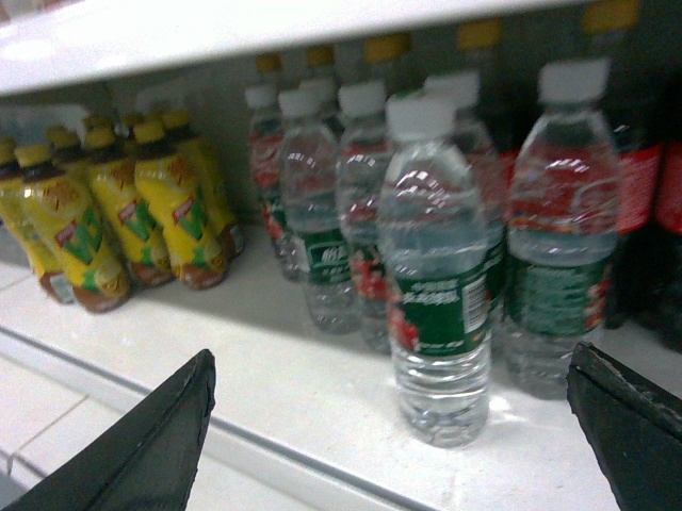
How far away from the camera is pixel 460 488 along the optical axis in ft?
0.88

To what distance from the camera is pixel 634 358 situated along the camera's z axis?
33.3cm

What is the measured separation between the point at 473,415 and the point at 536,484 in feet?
0.18

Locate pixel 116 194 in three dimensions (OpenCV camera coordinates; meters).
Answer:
(-0.270, -0.082, 0.492)

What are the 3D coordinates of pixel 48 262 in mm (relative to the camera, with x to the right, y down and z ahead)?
(-377, -2, 530)

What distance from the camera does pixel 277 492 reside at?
1.037 ft

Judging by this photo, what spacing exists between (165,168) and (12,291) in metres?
0.37

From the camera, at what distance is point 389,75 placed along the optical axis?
29.3 centimetres

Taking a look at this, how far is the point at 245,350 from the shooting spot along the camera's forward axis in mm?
422

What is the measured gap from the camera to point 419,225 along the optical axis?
0.717ft

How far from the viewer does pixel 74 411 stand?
42.6cm

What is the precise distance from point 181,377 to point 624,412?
0.287 ft

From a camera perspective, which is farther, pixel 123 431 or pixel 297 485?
pixel 297 485

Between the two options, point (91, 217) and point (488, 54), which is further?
point (91, 217)

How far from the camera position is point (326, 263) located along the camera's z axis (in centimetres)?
37.3

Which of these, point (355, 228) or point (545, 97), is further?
point (355, 228)

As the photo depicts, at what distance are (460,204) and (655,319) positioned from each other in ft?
0.76
